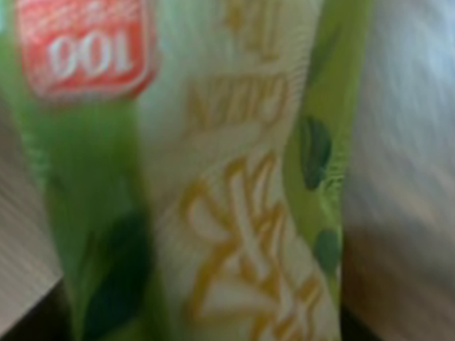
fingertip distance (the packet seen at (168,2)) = 0.064 m
